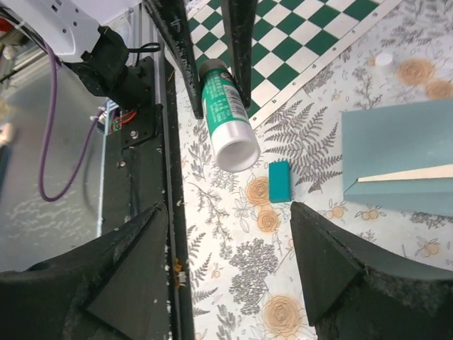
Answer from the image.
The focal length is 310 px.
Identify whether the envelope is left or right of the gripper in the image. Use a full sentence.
Aligning the TCP with the envelope requires a shift to the right.

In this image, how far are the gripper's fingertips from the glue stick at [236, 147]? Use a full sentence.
The distance from the fingertips to the glue stick at [236, 147] is 3.6 cm.

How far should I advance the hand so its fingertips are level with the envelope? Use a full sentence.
The gripper's remaining advance to be level with the envelope is 14.3 cm.

